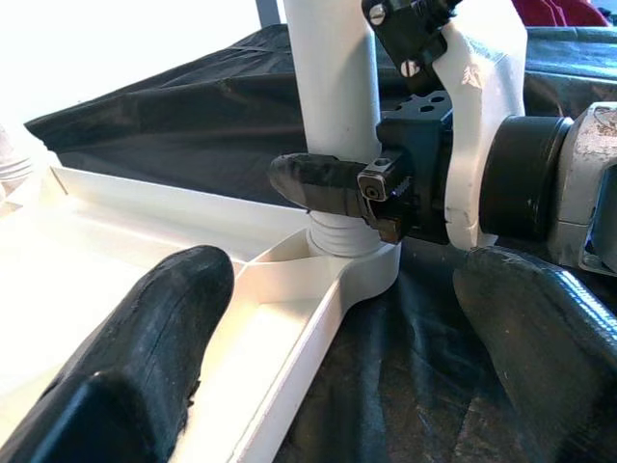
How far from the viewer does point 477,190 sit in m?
0.132

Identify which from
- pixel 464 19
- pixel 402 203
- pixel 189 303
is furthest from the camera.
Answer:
pixel 402 203

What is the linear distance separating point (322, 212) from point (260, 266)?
45 mm

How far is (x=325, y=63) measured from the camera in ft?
0.526

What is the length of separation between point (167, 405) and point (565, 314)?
2.67 inches

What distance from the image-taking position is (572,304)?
66mm

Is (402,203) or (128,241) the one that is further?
(128,241)

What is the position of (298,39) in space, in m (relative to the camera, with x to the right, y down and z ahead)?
(-0.006, -0.077, 0.162)

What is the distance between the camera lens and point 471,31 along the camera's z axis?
0.114 meters

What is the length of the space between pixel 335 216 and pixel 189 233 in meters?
0.127

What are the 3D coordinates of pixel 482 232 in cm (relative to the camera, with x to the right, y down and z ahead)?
(6.1, 0.2, 14.4)

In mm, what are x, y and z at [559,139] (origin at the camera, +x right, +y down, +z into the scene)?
(76, -27, 122)

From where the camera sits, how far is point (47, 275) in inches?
10.30

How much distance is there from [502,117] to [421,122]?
0.087ft

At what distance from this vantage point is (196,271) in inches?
3.18

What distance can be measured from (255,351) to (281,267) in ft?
0.143

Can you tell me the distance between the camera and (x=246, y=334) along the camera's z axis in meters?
0.201

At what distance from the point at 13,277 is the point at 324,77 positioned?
249 mm

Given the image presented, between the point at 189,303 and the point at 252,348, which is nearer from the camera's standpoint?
the point at 189,303

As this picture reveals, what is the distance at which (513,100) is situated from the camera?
138 millimetres

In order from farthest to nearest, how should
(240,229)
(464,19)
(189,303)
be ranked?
(240,229) → (464,19) → (189,303)

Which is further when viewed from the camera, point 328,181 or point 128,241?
point 128,241

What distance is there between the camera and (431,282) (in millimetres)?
220
